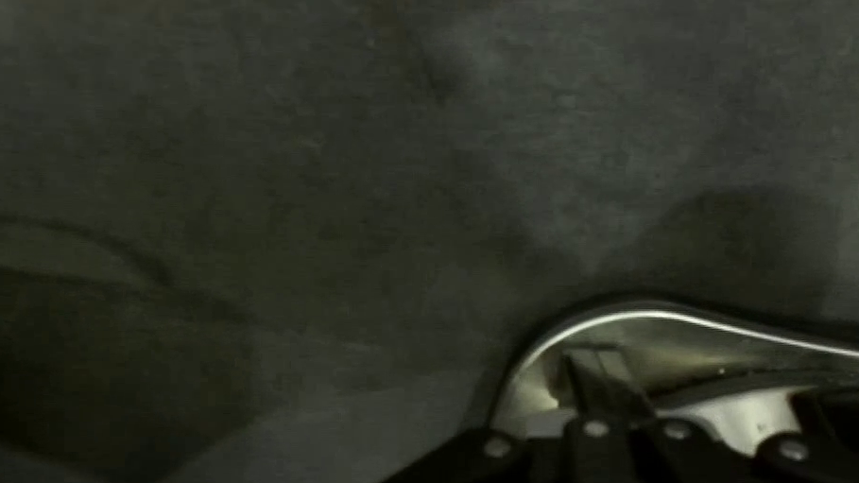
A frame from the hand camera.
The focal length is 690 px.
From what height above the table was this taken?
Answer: 12.6 cm
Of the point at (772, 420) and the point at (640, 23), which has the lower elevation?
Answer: the point at (640, 23)
